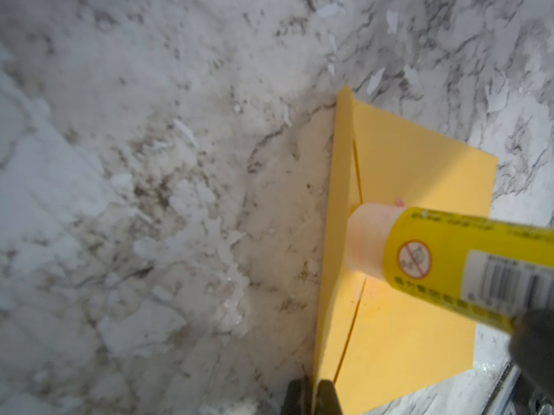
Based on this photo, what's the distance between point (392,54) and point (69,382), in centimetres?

12.7 cm.

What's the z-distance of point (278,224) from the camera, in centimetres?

8.4 cm.

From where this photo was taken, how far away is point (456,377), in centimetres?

13.9 cm.

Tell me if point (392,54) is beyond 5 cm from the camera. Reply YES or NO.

YES.

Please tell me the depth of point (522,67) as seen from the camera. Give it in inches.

5.8 in.

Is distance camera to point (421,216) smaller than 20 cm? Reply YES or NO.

YES.

